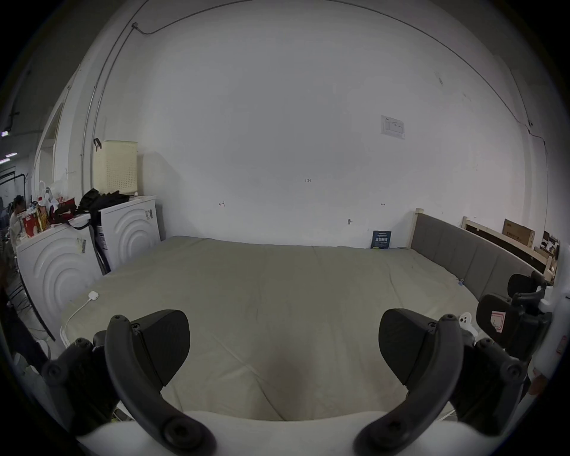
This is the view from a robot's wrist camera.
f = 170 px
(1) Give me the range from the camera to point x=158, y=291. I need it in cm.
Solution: Depth: 56.7 cm.
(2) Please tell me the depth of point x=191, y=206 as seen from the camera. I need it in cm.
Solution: Maybe 126.1 cm.
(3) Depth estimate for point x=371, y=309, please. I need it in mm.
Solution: The depth is 564 mm.
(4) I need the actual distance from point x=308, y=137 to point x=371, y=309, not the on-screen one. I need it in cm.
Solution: It comes to 110.8 cm.
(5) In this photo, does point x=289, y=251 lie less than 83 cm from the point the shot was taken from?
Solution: No.
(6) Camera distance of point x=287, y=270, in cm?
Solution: 86.0 cm or so.
